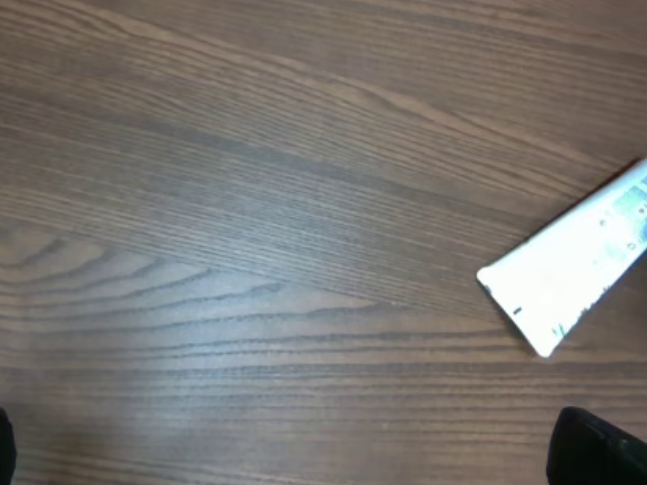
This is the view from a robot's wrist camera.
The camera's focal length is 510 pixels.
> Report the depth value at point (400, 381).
Roughly 13.9 inches.
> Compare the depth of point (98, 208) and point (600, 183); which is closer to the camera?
The nearer one is point (98, 208).
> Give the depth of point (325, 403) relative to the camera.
Close to 13.1 inches.
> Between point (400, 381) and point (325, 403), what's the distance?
It comes to 2.2 inches.
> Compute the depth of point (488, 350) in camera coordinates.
That's 15.0 inches.
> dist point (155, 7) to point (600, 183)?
approx 15.0 inches
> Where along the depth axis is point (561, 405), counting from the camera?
I'd estimate 15.4 inches.
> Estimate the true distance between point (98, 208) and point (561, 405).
Roughly 14.0 inches in a straight line.
